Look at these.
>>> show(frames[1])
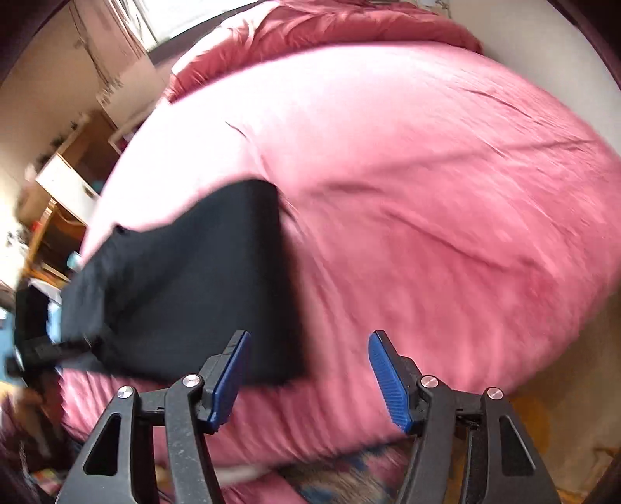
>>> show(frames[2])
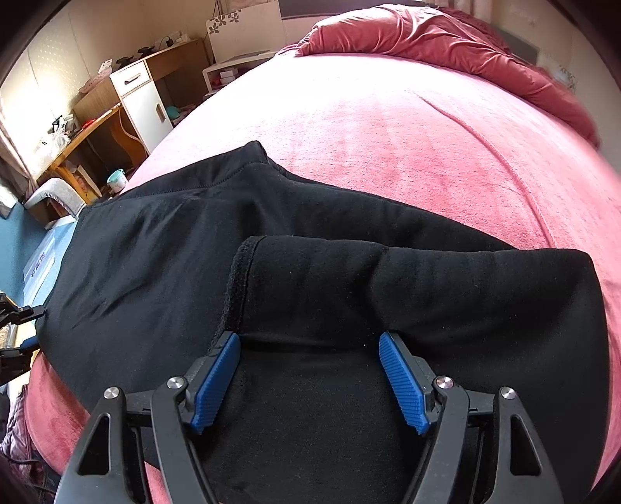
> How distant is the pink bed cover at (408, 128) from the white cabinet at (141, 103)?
That's roughly 1.414 meters.
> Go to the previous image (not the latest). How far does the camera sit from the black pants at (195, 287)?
Around 0.190 meters.
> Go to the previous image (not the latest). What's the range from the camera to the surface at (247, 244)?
About 0.187 meters.
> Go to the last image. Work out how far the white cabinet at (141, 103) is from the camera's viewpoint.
Its depth is about 0.832 meters.
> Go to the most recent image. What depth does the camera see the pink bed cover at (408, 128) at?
That's 0.232 meters.
